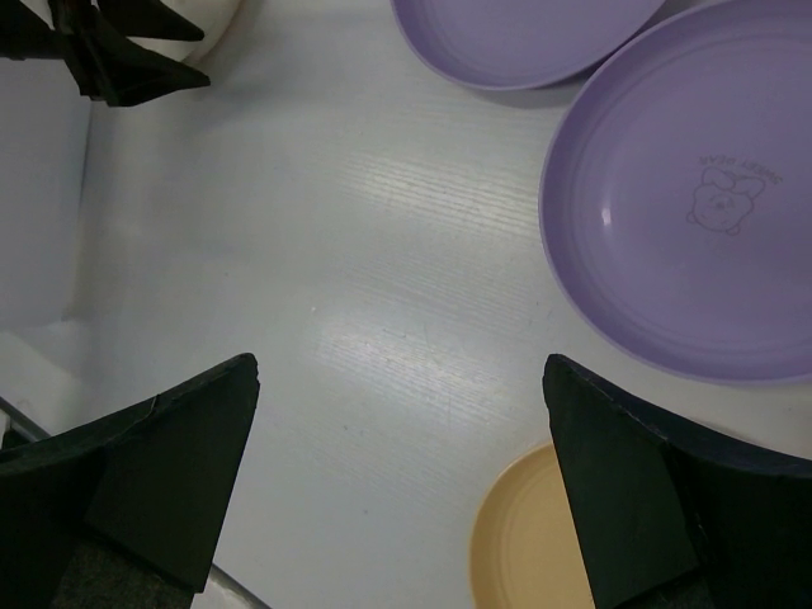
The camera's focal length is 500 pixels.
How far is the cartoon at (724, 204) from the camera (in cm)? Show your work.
True span ~ 3.1 cm
Opposite edges: (718, 229), (733, 174)
Span in the image = sqrt((733 - 718)**2 + (229 - 174)**2) = 57 px
Distance = focal length * true span / span in the image = 500 * 3.1 / 57 = 27.2 cm
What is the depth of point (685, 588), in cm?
7.3
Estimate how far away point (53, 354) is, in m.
0.609
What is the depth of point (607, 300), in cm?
30.1
